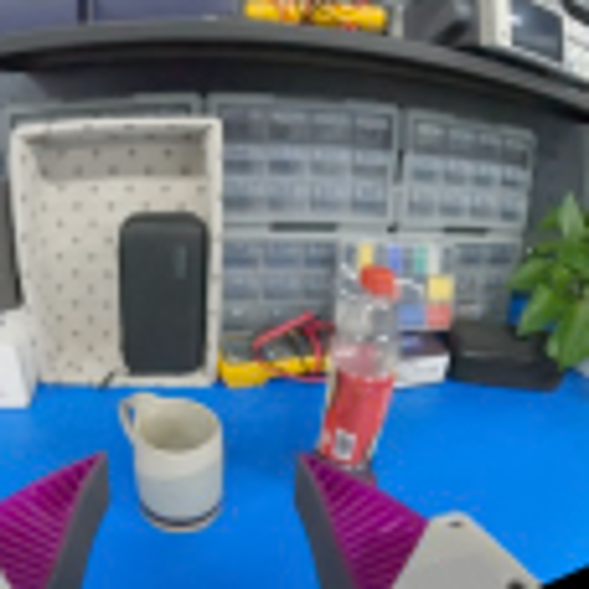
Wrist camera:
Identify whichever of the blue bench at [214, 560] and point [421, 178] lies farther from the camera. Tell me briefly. My answer is point [421, 178].
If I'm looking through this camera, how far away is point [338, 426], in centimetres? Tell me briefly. 39.1 cm from the camera.
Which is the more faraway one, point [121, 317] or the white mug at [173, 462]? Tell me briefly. Point [121, 317], it's more distant.
